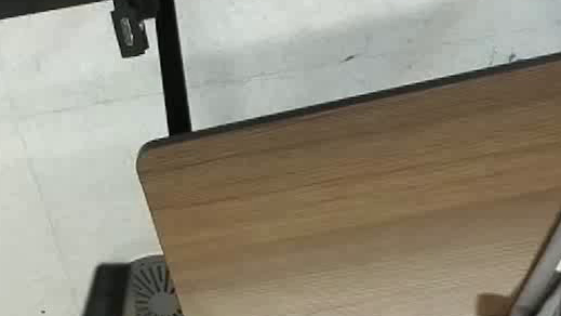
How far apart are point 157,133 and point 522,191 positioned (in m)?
0.88

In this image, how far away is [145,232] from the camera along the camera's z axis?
153.1 cm

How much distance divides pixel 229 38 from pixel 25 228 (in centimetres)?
55.2

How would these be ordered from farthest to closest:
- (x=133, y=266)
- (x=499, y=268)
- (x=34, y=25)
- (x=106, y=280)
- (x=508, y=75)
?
1. (x=133, y=266)
2. (x=34, y=25)
3. (x=499, y=268)
4. (x=508, y=75)
5. (x=106, y=280)

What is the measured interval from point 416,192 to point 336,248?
0.08 metres

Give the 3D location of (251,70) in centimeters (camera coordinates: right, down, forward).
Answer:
(-5.3, -15.2, 140.1)

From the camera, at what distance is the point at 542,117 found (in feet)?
2.10

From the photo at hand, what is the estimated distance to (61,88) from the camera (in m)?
1.38

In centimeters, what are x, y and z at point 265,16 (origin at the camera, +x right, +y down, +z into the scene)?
(-2.8, -23.8, 136.0)

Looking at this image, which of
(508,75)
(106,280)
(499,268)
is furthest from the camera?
(499,268)

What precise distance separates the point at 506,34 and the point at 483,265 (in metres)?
0.79

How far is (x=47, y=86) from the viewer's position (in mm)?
1378

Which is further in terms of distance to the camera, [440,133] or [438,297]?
[438,297]

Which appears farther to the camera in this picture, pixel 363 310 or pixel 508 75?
pixel 363 310

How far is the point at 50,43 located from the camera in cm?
134.2

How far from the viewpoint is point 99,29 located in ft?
4.39

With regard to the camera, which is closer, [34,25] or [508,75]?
[508,75]

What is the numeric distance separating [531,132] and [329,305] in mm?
228

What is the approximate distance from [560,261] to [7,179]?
3.516ft

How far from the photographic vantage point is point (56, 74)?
4.490 ft

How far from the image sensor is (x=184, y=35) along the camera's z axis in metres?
1.36

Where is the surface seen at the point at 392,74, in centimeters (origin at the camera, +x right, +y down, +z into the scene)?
(19.5, -14.6, 142.2)

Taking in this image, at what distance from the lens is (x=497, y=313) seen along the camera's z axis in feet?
2.40
